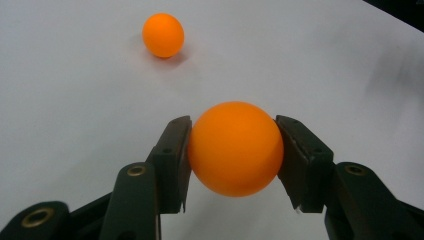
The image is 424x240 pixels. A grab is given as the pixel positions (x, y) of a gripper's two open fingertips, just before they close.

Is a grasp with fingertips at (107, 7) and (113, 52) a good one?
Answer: No

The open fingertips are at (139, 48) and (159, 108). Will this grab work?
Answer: No

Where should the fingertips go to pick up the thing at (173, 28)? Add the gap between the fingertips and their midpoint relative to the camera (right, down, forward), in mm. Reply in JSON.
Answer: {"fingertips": [[136, 43], [188, 45]], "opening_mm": 51, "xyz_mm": [-50, -77, 219]}

